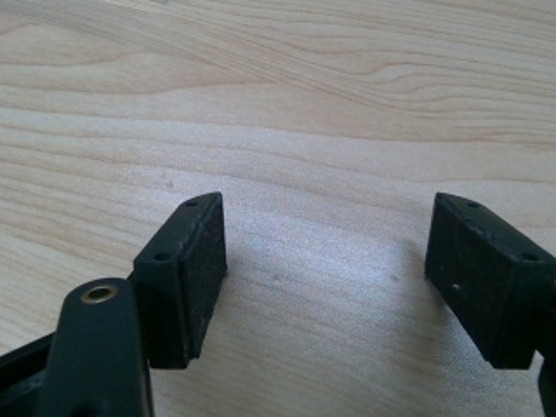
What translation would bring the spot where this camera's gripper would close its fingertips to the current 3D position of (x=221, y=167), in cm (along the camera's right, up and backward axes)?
(-3.3, 2.0, -1.4)

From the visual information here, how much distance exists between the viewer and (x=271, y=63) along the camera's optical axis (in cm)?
14.9

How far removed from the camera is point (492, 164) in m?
0.123

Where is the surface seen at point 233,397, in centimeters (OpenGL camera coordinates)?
(-1.1, -4.6, -9.3)

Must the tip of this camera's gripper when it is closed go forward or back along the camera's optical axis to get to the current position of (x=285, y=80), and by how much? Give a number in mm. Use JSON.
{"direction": "forward", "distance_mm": 32}

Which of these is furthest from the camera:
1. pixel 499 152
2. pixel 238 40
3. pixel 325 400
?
pixel 238 40

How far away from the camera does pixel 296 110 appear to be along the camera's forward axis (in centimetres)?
13.7

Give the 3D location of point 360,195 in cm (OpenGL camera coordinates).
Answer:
(2.6, 0.4, -11.9)

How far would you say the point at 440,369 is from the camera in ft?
0.307

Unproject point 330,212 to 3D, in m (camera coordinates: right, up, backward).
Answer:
(0.017, -0.001, -0.116)

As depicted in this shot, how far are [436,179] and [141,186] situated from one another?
0.096 m

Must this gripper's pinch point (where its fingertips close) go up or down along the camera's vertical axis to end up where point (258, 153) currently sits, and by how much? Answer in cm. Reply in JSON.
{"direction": "up", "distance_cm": 2.5}

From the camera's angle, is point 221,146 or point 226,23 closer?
point 221,146

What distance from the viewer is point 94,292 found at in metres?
0.065

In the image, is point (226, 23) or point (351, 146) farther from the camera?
point (226, 23)

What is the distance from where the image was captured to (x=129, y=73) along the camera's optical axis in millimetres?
149

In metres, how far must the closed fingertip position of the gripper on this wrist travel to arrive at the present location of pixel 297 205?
0.012

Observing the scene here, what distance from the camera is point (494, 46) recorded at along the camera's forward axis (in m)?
0.150

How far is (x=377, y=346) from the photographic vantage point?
9.7cm

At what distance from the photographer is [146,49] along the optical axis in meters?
0.155

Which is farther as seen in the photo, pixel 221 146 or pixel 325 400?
pixel 221 146

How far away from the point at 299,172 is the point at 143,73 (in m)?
0.076

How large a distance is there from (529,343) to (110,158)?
0.127m

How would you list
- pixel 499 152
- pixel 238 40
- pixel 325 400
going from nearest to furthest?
pixel 325 400
pixel 499 152
pixel 238 40

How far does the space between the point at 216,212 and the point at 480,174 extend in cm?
8.8

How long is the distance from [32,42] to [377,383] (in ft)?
0.596

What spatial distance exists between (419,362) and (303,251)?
0.139ft
